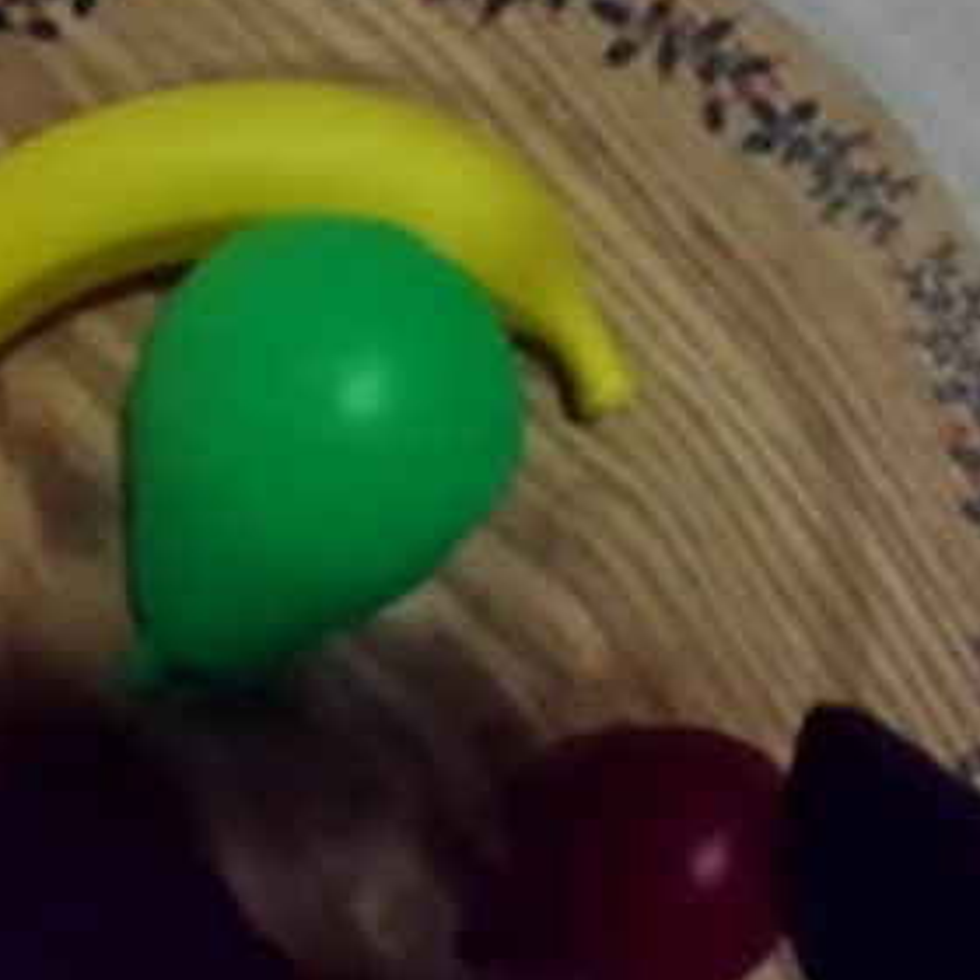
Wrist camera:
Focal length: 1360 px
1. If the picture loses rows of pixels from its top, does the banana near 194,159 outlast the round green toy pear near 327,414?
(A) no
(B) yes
(A)
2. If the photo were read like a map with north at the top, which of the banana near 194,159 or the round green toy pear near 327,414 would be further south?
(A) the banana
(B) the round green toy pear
(B)
